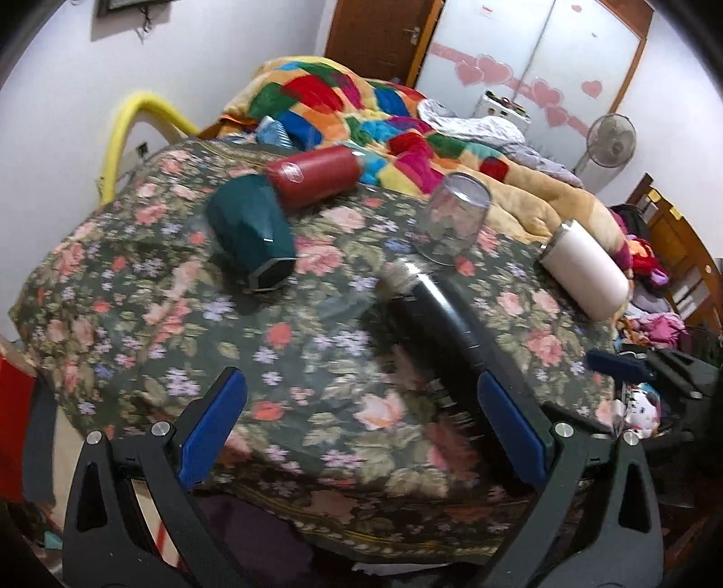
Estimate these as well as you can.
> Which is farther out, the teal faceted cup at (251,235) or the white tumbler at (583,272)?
The white tumbler
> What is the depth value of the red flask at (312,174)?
Roughly 26.9 cm
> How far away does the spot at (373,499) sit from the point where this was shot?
Roughly 23.9 cm
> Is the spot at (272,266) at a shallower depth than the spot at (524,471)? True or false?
False
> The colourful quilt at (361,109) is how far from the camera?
Roughly 71.2 cm
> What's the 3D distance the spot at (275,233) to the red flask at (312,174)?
Roughly 10.2 cm
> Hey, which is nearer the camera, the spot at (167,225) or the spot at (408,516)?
The spot at (408,516)
